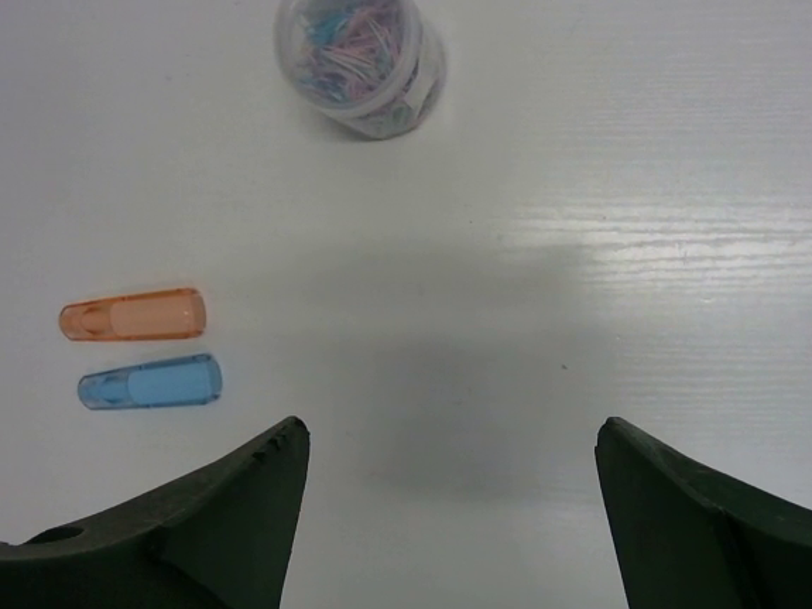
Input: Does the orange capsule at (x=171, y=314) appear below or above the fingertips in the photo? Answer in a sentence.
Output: In the photo, the orange capsule at (x=171, y=314) is above the fingertips.
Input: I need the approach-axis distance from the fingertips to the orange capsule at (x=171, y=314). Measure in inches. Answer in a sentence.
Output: The fingertips would come level with the orange capsule at (x=171, y=314) after a forward move of 4.8 in.
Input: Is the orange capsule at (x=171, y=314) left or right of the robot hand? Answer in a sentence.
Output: In the photo, the orange capsule at (x=171, y=314) is found to the left of the gripper.
